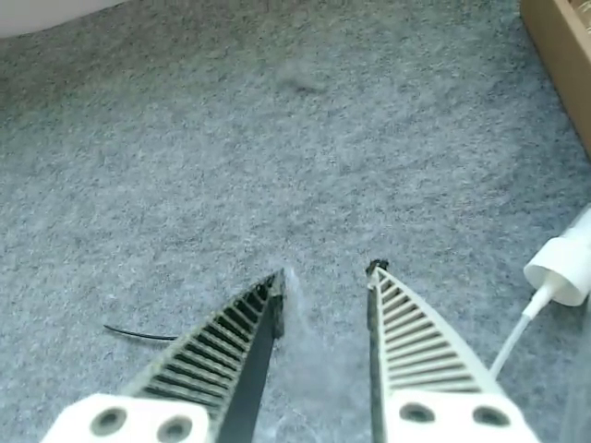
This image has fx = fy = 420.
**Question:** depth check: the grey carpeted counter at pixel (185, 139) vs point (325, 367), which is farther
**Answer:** The grey carpeted counter at pixel (185, 139)

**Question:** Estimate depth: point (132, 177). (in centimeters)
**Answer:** 29.6 centimeters

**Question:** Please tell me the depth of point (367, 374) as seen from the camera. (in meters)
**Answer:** 0.183 meters

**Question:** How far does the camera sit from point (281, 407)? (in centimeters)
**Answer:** 18.8 centimeters

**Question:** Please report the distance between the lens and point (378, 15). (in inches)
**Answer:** 11.5 inches

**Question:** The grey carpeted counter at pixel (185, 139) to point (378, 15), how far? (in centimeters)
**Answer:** 16.1 centimeters

